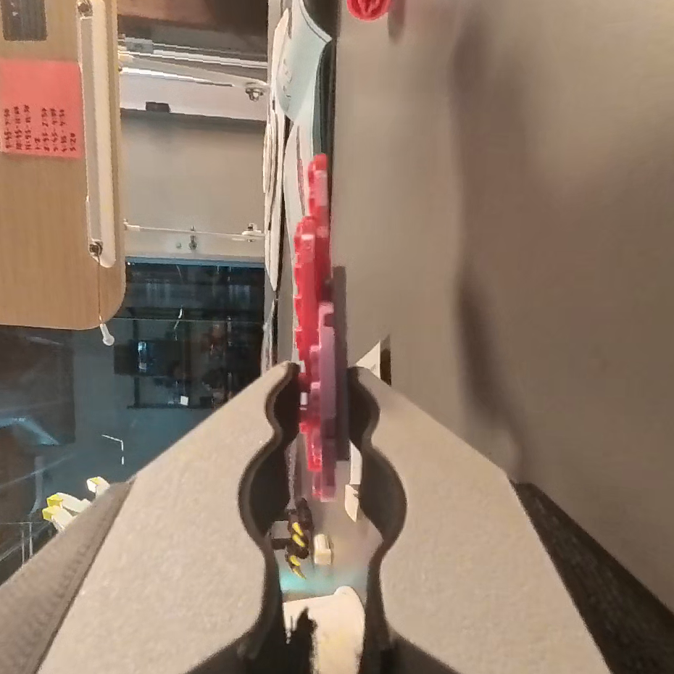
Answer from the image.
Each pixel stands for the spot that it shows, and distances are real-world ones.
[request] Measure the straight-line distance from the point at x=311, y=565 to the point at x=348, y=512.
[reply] 122 mm
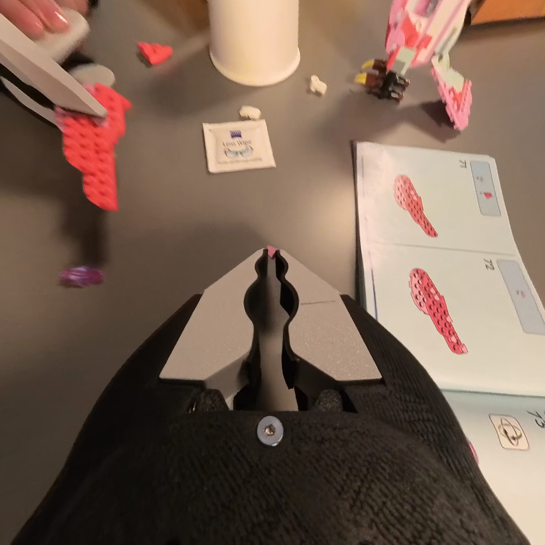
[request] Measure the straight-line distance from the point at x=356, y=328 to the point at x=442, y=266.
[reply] 133 mm
